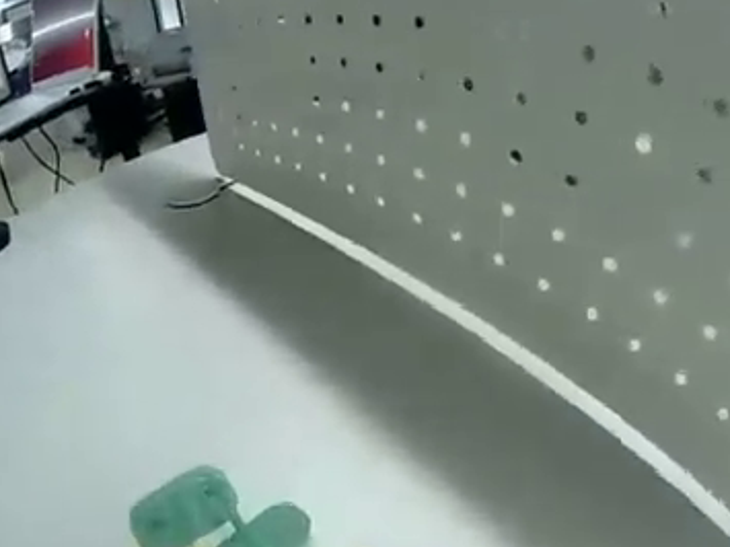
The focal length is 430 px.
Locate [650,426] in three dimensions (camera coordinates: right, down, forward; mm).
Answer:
(135, 60, 159)

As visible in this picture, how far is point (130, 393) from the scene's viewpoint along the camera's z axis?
0.627 ft

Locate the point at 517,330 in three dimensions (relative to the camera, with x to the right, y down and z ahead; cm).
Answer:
(7.7, 2.6, 20.9)

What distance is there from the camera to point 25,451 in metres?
0.155

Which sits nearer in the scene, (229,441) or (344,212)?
(229,441)

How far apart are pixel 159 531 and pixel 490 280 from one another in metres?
0.186

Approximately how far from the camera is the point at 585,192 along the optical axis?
154 millimetres

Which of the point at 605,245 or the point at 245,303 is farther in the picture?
the point at 245,303

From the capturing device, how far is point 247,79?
286 millimetres

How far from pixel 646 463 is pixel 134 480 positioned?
239mm

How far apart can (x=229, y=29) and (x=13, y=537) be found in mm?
338

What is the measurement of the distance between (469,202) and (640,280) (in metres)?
0.086

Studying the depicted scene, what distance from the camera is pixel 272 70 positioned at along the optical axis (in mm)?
263

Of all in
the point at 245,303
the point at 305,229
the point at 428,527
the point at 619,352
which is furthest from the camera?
the point at 305,229

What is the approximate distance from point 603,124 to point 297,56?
0.584ft

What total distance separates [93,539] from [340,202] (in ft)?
0.761

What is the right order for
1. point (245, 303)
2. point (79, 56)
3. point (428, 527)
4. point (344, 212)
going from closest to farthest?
point (428, 527)
point (245, 303)
point (344, 212)
point (79, 56)

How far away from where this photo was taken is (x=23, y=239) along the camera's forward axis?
345 mm

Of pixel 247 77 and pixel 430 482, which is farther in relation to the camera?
pixel 247 77

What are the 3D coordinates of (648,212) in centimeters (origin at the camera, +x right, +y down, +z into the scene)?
(10.6, -2.7, 13.6)

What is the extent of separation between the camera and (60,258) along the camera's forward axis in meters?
0.306

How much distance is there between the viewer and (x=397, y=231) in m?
0.248

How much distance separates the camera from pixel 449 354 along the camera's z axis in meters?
0.220
